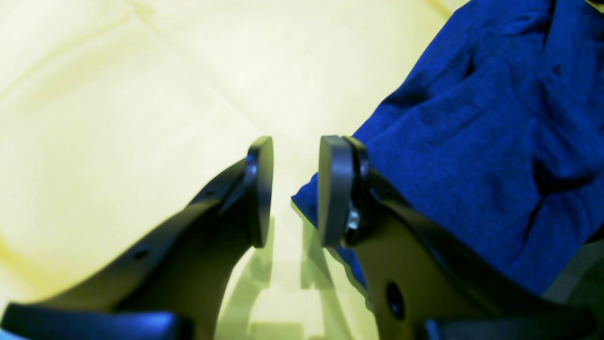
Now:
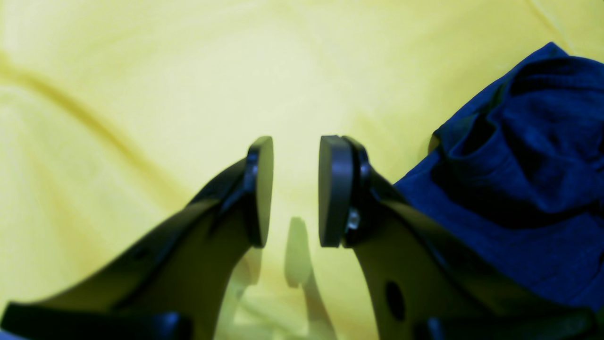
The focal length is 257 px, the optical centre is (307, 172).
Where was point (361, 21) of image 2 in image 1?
[237, 37]
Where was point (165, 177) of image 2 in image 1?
[27, 264]
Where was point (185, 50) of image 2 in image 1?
[34, 109]
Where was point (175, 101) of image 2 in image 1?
[28, 171]
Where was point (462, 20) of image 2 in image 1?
[345, 16]
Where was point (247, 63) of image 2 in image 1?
[111, 108]
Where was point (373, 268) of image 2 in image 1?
on the gripper
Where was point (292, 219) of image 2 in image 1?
hidden
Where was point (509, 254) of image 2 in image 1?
hidden
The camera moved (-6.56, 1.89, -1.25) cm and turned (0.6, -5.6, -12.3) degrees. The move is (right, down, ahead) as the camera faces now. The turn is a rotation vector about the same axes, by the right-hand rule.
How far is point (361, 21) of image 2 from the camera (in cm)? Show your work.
Match in image 1: (237, 37)
Lens distortion: small
Corrected for the turn = (237, 37) rotated by (-0.6, 5.6, 12.3) degrees = (293, 34)
Shift in x = 293 − 361 = -68 px
Pixels from centre = 293 − 307 = -14 px
Depth = (focal length × move right − pixels from centre × move ahead) ÷ shift = (257 × (-6.56) − (-14) × (-1.25)) ÷ (-68) = (-1685.92 − 17.5) ÷ (-68) = -1703.42 ÷ (-68) = 25.1 cm
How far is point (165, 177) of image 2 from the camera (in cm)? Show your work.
Match in image 1: (27, 264)
Lens distortion: too large to triangulate
Depth by eye ≈ 18.7 cm
